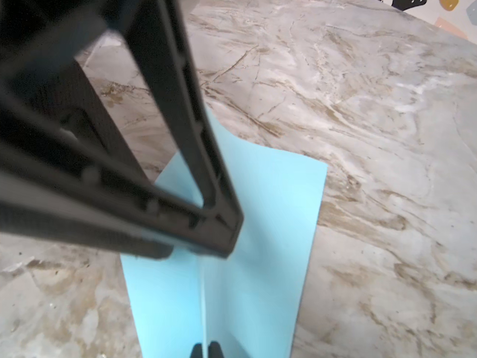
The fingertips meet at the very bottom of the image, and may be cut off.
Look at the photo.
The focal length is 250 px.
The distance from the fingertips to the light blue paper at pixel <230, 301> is 0.027 m.
